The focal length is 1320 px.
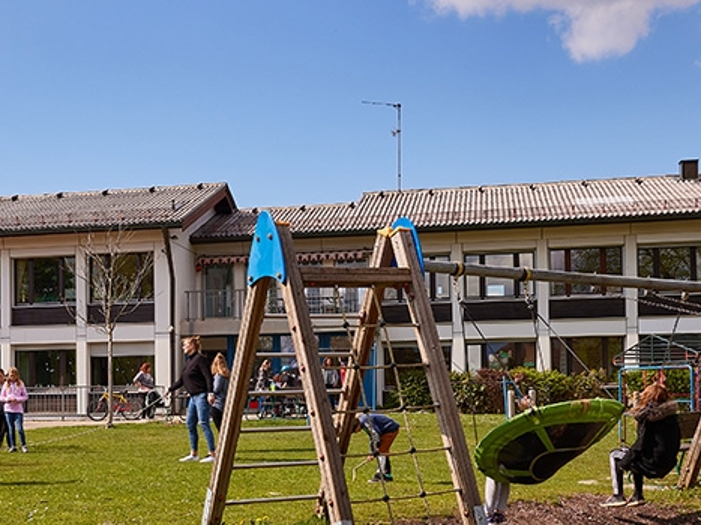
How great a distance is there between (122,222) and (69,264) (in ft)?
7.67

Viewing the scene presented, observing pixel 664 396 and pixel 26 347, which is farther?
pixel 26 347

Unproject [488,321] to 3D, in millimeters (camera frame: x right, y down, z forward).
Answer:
(3743, 1631, 37158)

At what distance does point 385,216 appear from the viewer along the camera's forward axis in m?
39.3

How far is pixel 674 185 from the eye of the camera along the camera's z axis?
1598 inches

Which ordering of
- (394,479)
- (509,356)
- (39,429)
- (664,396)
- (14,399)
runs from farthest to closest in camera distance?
(509,356)
(39,429)
(14,399)
(394,479)
(664,396)

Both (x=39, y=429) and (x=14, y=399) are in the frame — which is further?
(x=39, y=429)

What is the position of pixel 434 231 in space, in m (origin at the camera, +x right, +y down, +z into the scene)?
(2.32, -0.86, 37.68)

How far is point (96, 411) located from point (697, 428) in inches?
1088

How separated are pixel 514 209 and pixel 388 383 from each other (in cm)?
622

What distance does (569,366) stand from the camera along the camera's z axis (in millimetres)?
36893

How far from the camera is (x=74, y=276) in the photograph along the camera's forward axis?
38450mm

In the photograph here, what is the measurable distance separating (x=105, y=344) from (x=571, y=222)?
13.6 m

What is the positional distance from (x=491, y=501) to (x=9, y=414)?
11.5m

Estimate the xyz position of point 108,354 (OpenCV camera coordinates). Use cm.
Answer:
(-667, 257, 3604)

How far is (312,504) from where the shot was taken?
1089 centimetres

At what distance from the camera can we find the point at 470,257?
38207 millimetres

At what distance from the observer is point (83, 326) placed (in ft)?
126

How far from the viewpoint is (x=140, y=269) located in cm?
3833

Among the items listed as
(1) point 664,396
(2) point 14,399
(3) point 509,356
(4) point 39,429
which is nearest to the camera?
(1) point 664,396

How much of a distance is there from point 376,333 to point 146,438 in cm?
1441

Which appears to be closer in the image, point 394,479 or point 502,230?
point 394,479

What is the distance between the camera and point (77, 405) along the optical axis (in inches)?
1496
